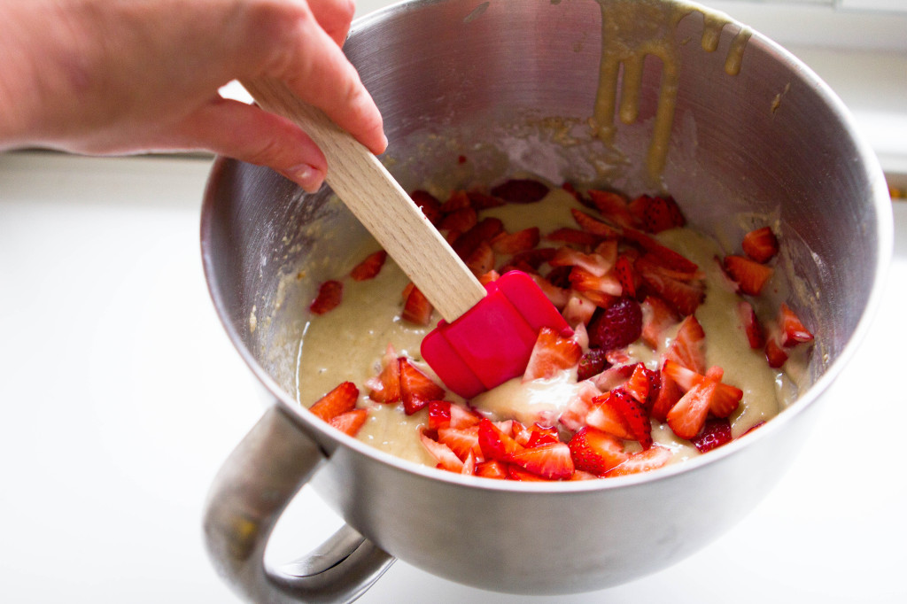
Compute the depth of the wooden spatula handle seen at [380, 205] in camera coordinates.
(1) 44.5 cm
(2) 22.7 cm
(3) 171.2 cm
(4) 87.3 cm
1
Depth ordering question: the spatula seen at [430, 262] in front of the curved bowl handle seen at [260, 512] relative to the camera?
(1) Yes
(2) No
2
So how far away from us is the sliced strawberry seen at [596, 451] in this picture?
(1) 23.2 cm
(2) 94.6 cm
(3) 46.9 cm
3
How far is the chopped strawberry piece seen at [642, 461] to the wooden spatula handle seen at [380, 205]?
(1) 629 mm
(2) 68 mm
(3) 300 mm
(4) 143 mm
4
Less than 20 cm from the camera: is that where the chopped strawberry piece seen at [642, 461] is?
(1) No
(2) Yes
1
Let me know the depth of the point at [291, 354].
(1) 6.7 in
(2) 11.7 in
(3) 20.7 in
3
